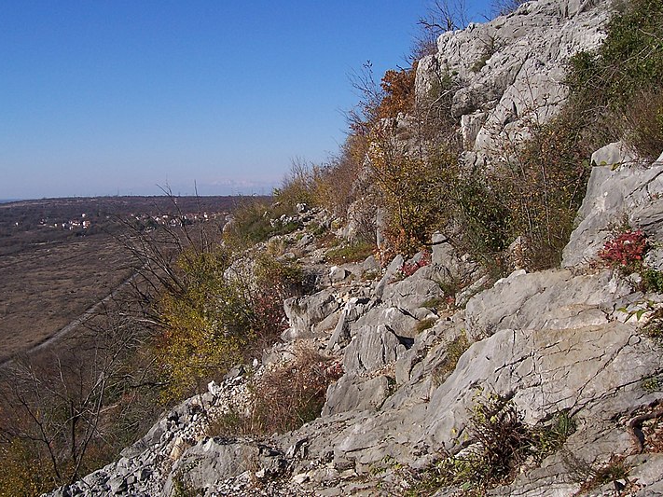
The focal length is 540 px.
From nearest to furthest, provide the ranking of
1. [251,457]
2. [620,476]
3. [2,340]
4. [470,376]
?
1. [620,476]
2. [470,376]
3. [251,457]
4. [2,340]

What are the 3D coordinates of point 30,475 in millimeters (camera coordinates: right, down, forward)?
(-7468, 5617, 13299)

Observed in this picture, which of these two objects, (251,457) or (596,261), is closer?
(596,261)

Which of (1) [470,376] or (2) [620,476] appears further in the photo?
(1) [470,376]

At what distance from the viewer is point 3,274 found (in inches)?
2456

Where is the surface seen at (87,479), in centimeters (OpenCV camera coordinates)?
(-380, 360, 836)

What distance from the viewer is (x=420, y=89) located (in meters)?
13.5

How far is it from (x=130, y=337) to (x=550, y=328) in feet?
45.4

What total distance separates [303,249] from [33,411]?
33.9 feet

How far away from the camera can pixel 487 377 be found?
14.3 ft

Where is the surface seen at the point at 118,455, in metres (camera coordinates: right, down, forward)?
(-4.35, 4.24, 11.02)

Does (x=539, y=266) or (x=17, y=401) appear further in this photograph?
(x=17, y=401)

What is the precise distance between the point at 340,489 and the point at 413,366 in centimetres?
185

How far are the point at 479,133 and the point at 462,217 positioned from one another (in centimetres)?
260

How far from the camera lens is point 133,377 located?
49.6ft

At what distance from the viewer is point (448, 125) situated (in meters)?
12.3

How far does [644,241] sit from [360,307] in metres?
4.74

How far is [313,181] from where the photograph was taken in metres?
21.4

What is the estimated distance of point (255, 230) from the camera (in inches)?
801

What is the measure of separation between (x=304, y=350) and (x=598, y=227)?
4.52 meters

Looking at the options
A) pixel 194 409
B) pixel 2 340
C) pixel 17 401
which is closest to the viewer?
pixel 194 409

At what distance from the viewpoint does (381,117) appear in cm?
1596

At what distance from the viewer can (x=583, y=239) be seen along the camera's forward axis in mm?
5442
